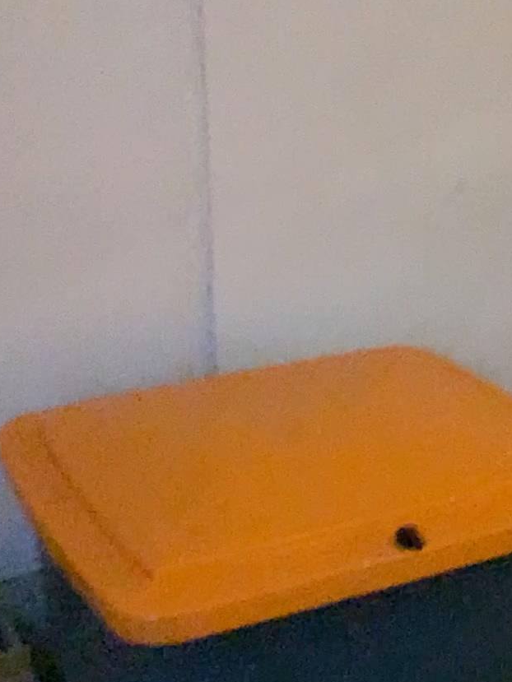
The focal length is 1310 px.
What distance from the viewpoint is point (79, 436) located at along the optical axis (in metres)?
1.92

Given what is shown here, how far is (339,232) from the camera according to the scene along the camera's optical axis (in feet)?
7.89

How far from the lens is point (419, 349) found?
2.52 meters

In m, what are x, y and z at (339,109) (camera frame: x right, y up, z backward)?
(0.15, 0.41, -2.33)

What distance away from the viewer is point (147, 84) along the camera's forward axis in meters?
2.17

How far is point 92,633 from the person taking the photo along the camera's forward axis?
1746 millimetres

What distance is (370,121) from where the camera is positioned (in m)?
2.36

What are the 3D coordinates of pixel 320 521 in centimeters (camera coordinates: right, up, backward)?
(8, -24, -171)

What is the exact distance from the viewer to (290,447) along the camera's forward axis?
1.87m

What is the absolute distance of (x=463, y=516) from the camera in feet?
5.70

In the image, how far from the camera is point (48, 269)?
87.1 inches
